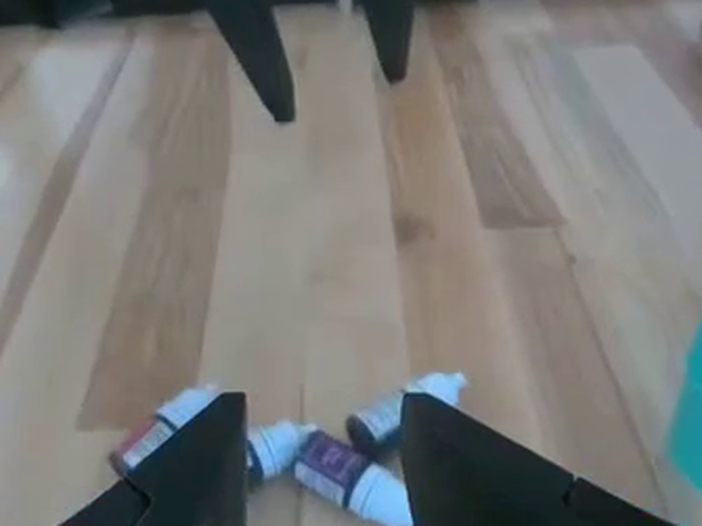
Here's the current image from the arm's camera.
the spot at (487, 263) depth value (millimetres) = 326
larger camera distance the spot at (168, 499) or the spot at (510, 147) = spot at (510, 147)
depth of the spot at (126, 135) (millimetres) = 415
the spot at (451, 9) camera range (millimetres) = 537
